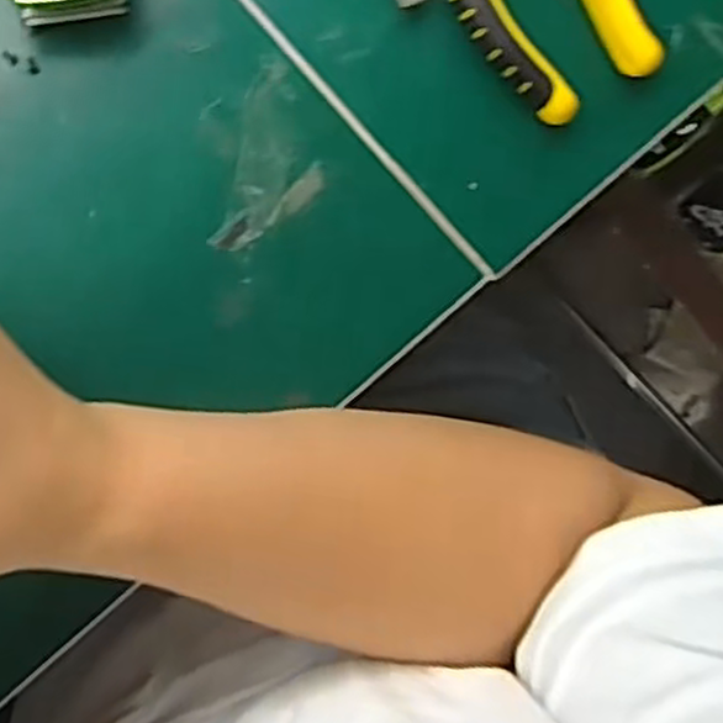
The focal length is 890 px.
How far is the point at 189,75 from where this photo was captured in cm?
33.4

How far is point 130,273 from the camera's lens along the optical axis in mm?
328

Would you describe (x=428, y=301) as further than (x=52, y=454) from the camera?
Yes

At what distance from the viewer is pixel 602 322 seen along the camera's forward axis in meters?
0.988

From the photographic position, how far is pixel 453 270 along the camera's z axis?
1.180 feet

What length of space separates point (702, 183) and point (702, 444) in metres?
0.463

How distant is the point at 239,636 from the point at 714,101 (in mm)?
432

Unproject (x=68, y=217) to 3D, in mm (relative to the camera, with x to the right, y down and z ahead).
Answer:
(-112, -55, 327)

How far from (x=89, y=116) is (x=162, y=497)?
0.153 meters

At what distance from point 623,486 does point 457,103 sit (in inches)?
5.92

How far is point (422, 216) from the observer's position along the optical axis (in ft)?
1.168

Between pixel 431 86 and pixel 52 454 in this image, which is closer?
pixel 52 454

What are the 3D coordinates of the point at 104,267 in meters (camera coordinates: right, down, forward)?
(-0.097, -0.035, 0.327)

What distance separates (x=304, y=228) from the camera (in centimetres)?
34.5

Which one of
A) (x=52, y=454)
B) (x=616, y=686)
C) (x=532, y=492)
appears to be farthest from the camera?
(x=532, y=492)

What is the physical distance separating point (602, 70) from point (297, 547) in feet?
0.707

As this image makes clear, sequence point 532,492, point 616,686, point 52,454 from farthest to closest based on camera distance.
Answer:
point 532,492 → point 616,686 → point 52,454

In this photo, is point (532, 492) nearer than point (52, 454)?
No

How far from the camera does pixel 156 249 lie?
1.088ft

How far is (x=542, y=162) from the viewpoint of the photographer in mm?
361

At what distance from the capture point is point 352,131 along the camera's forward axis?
348 millimetres

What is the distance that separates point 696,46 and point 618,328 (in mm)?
630

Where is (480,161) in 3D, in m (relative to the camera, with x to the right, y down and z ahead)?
(0.045, -0.080, 0.357)
